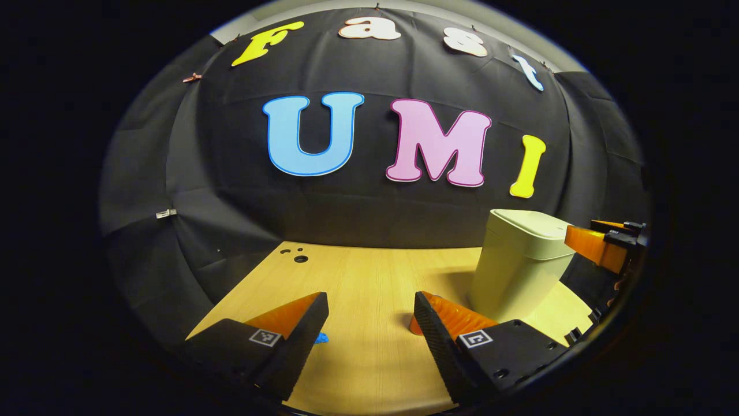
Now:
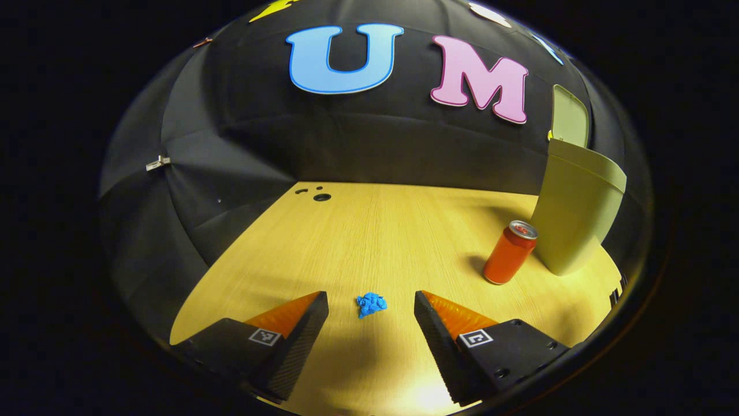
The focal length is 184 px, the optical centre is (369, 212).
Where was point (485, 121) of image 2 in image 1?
[439, 190]
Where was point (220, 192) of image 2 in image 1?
[220, 244]
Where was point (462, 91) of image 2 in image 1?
[415, 165]
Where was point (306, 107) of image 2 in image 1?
[285, 183]
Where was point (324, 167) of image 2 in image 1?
[304, 232]
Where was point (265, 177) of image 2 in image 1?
[256, 235]
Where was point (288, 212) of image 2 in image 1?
[274, 268]
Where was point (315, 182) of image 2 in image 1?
[297, 243]
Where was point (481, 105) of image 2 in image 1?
[435, 176]
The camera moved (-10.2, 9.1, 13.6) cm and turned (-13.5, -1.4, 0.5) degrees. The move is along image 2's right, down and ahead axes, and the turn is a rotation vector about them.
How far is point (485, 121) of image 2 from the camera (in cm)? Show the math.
Match in image 1: (439, 190)
Lens distortion: too large to triangulate
Estimated depth ~ 42.2 cm
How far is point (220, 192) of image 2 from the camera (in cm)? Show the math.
Match in image 1: (220, 244)
Lens distortion: too large to triangulate
Estimated depth ~ 46.2 cm
